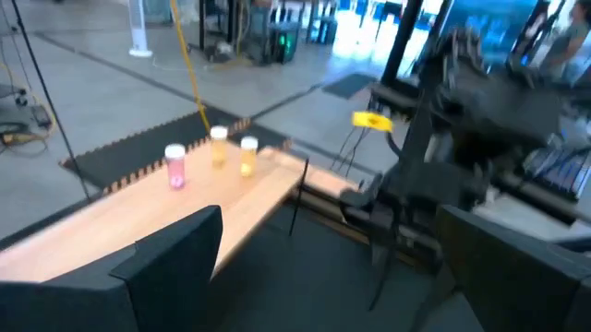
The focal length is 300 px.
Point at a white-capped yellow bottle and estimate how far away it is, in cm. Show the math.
Location: (249, 144)
Endpoints: (248, 176), (249, 137)
Size in pixels = sqrt((249 - 248)**2 + (176 - 137)**2) = 39 px
Physical size ~ 6.8 cm
Depth = focal length * physical size / size in pixels = 300 * 6.8 / 39 = 52.3 cm
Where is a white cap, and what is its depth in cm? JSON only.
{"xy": [175, 148], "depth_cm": 42.8}
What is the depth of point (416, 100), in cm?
103.3
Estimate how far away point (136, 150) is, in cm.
222.3
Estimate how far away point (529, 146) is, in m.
0.24
